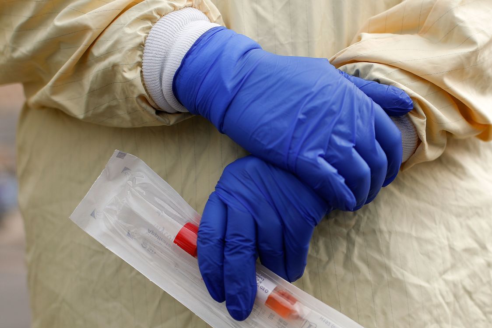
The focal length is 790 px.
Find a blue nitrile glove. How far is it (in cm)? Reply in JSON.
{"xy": [297, 114], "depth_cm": 46.9}
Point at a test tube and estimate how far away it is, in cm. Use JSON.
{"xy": [264, 283], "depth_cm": 48.8}
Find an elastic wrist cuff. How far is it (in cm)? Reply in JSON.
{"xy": [170, 52], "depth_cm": 48.1}
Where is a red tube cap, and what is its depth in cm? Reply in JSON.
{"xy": [188, 238], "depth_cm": 49.2}
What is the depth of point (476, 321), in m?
0.539
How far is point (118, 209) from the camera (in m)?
0.506
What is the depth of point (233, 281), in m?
0.476
